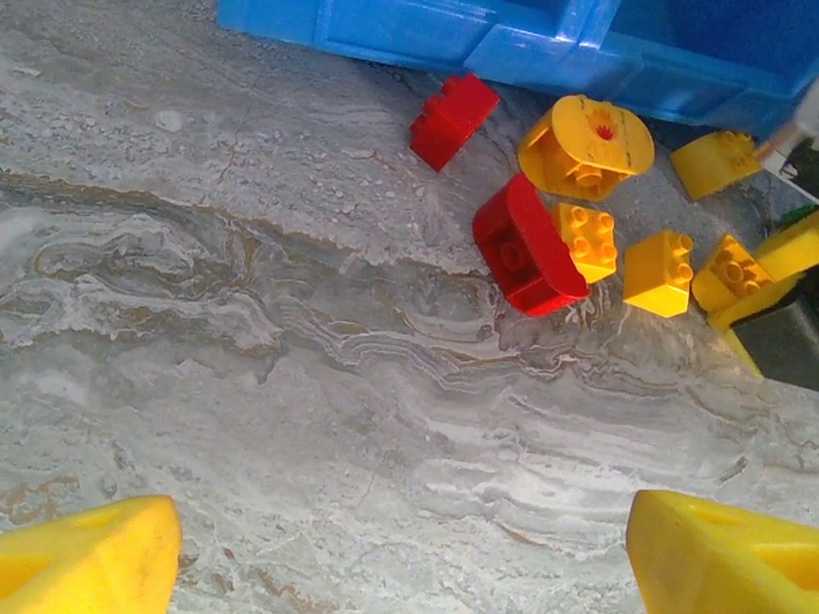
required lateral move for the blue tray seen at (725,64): right
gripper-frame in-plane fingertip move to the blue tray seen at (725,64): right 7 in, then up 3 in
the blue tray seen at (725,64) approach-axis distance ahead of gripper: 9 in
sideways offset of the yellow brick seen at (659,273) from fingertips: right 5 in
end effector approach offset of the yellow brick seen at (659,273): 7 in
